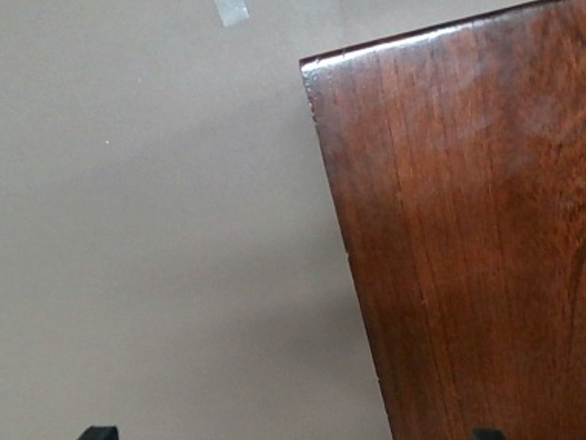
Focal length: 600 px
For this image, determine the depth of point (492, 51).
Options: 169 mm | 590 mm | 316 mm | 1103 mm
316 mm

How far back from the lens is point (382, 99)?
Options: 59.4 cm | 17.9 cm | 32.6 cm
32.6 cm

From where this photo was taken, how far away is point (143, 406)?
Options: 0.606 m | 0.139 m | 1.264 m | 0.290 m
0.606 m

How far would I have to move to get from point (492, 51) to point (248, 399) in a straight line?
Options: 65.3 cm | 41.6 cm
41.6 cm

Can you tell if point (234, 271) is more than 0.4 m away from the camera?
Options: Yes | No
Yes

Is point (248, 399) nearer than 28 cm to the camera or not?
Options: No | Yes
No

